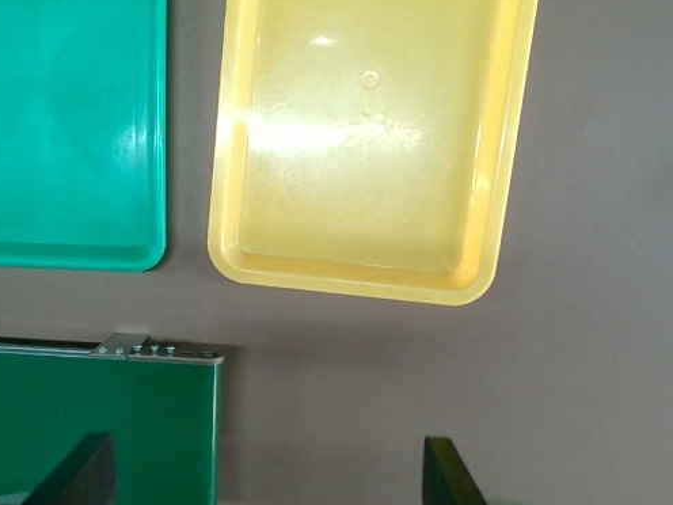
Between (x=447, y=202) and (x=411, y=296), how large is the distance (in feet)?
0.312

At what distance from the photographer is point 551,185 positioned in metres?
0.507

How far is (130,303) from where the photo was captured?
50.7 centimetres

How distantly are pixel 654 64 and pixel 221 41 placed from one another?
0.398 meters

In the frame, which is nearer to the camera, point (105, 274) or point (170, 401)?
point (170, 401)

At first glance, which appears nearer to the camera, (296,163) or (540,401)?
(296,163)

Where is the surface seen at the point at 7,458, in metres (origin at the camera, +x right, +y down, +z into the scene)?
(-0.295, 0.184, 0.450)

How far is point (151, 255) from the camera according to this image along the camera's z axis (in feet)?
1.575

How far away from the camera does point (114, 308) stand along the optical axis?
507 millimetres

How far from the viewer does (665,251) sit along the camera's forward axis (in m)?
0.520

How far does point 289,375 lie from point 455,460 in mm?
403

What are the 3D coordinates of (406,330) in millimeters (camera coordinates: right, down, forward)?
(68, 77, 521)

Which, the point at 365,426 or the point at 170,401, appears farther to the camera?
the point at 365,426

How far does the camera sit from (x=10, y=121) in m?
0.479

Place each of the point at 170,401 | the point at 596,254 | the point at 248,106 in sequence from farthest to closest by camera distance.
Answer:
the point at 596,254 > the point at 248,106 > the point at 170,401

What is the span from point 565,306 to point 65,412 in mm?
476

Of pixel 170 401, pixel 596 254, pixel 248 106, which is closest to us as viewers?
pixel 170 401

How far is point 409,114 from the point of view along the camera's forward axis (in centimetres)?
49.1

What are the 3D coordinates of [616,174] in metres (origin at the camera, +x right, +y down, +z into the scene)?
(0.264, -0.074, 0.508)

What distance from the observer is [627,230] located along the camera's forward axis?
0.516 meters

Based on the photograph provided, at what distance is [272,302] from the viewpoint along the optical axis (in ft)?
1.680

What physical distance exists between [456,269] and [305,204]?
0.515 ft

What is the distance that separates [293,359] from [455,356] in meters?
0.160
